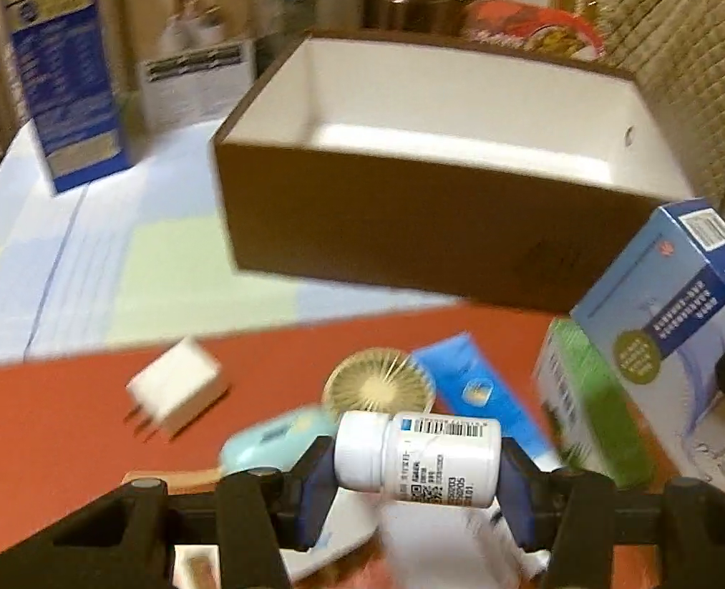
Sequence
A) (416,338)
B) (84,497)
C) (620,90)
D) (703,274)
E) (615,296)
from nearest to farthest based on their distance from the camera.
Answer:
(703,274), (615,296), (84,497), (416,338), (620,90)

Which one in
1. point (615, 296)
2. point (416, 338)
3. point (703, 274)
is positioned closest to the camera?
point (703, 274)

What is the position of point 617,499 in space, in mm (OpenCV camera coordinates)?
(47, 38, 86)

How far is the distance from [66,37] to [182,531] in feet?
1.561

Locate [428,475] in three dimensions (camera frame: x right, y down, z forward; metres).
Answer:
(0.017, 0.048, 0.135)

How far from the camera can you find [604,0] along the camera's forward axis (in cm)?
60.7

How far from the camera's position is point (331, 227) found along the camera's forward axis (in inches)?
14.41

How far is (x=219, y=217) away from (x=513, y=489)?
1.320 feet

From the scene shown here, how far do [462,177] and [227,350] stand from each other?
0.197m

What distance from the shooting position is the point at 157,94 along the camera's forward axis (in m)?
0.538

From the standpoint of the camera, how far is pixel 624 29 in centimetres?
64.3

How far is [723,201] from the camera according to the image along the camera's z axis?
93.8 centimetres

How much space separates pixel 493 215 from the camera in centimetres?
33.5

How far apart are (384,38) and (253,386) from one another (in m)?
0.360

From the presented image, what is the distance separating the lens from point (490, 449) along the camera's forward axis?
13.4 centimetres

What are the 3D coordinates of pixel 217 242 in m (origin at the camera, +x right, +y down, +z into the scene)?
(-0.124, -0.044, 0.441)

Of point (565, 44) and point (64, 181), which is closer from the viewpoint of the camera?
point (64, 181)

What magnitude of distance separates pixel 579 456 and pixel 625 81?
1.292 feet

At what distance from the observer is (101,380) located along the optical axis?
34.4 cm

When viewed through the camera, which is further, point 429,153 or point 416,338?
point 429,153

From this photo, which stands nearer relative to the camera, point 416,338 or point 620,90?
point 416,338

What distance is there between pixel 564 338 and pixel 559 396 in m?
0.035

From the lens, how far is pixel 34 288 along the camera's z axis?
402 millimetres
